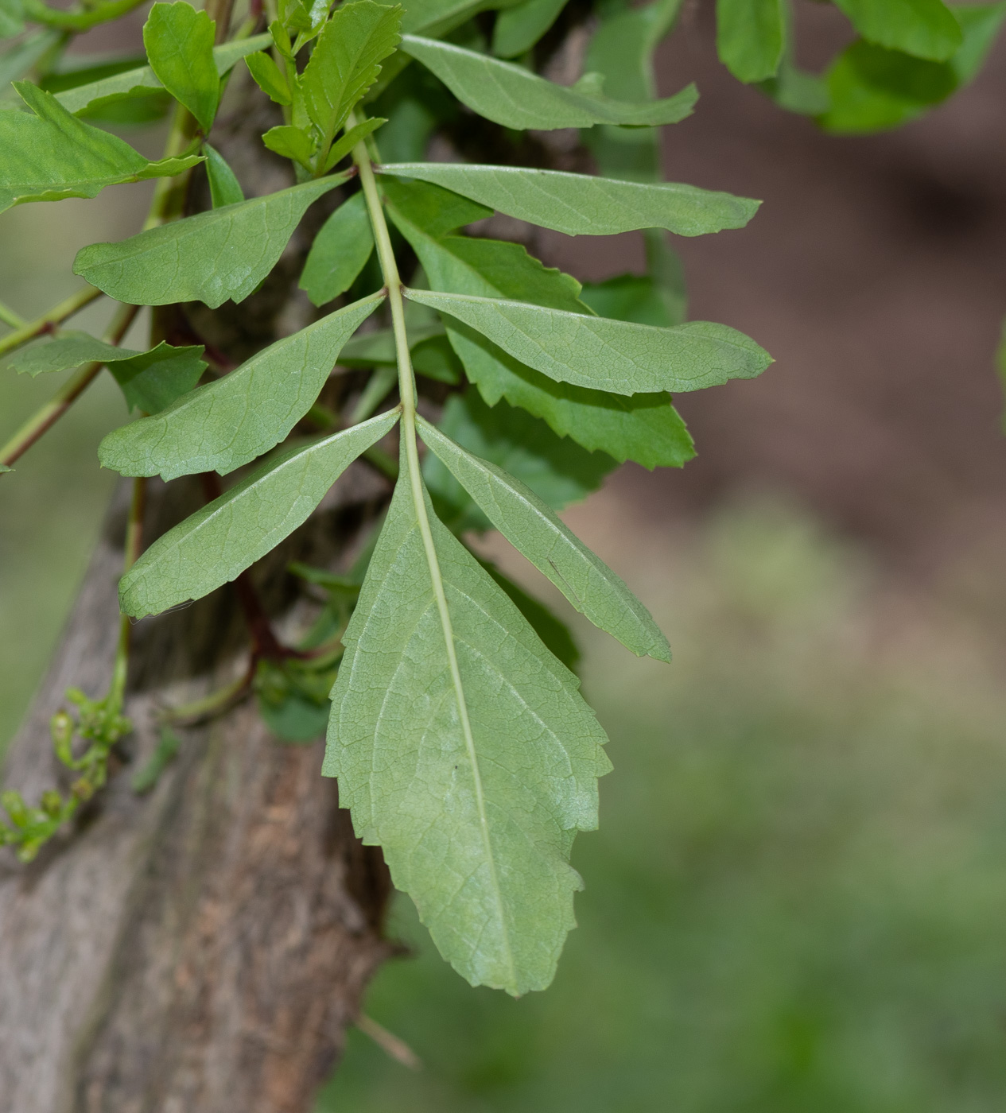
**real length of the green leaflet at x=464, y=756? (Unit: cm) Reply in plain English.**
The longest side of the green leaflet at x=464, y=756 is approximately 5.0 centimetres.

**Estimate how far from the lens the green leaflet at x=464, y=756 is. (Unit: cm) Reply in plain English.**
The photo places the green leaflet at x=464, y=756 at a depth of 14.7 centimetres.

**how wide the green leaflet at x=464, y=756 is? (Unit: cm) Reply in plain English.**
The green leaflet at x=464, y=756 measures 2.4 centimetres across.

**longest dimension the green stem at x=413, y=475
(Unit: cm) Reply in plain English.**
The longest measurement of the green stem at x=413, y=475 is around 8.0 centimetres.

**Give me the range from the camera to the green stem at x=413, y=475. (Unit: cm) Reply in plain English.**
The photo places the green stem at x=413, y=475 at a depth of 15.4 centimetres.

